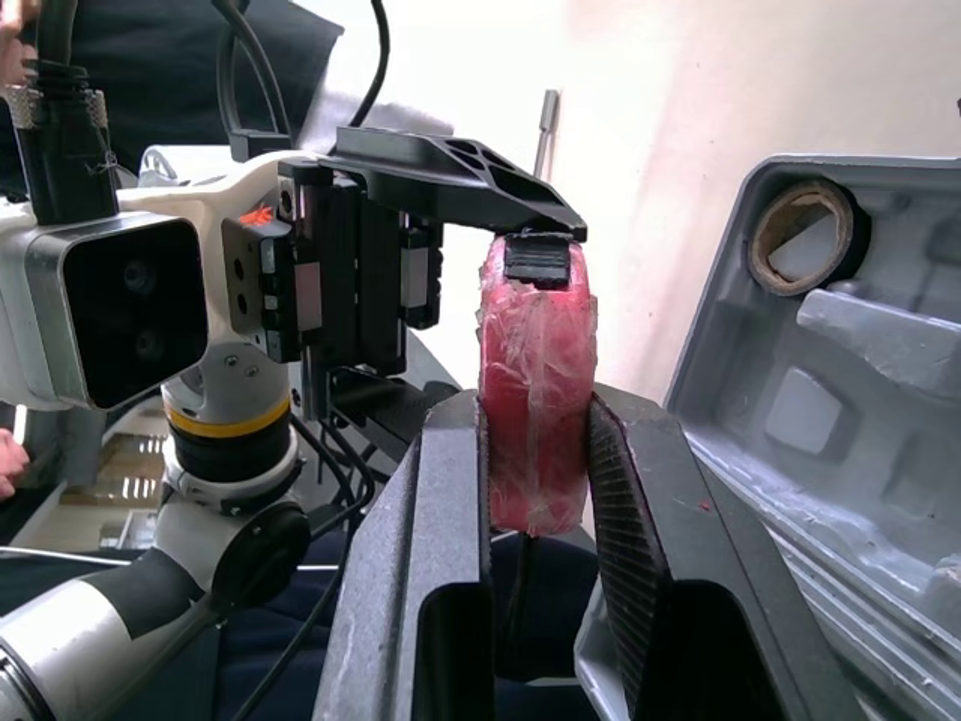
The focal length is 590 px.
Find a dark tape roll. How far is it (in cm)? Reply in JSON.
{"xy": [808, 199], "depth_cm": 20.9}
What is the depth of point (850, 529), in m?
0.181
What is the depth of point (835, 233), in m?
0.201
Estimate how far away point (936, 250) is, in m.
0.172
